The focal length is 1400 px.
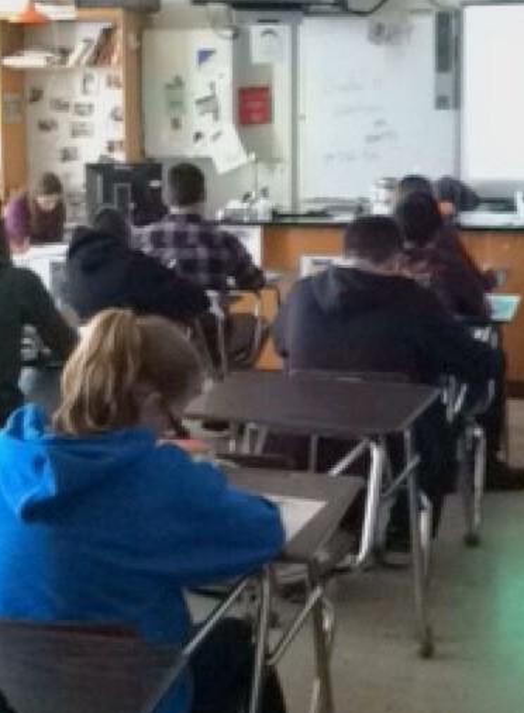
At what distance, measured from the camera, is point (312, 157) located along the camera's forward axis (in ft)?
27.9

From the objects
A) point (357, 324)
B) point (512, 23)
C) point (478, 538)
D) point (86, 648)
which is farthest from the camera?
point (512, 23)

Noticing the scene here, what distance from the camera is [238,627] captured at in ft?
7.68

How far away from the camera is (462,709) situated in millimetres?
3264

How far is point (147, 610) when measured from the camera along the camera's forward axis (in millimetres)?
2032

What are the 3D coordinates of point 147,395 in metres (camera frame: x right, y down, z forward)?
(-0.18, 0.06, 2.15)

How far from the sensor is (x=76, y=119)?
8.86 metres

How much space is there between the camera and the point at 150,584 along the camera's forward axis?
2018 mm

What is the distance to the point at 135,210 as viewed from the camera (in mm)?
7043

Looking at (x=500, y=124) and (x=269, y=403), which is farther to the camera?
(x=500, y=124)

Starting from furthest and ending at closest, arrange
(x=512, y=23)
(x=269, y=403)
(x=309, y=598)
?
(x=512, y=23), (x=269, y=403), (x=309, y=598)

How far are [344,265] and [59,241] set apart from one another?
3.92 meters

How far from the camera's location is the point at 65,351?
4.34 meters

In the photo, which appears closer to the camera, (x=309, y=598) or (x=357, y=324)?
(x=309, y=598)

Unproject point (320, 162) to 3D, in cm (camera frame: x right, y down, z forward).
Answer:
(35, -117, 850)

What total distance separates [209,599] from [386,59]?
209 inches

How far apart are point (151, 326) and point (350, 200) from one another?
18.9ft

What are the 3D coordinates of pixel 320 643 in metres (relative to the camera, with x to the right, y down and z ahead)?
(0.11, 0.55, 2.67)

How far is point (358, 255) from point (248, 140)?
4.83m

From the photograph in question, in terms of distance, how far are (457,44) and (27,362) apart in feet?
13.9

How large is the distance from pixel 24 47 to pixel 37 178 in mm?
812

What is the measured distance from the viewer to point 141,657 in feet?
5.69

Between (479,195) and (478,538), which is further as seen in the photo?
(479,195)
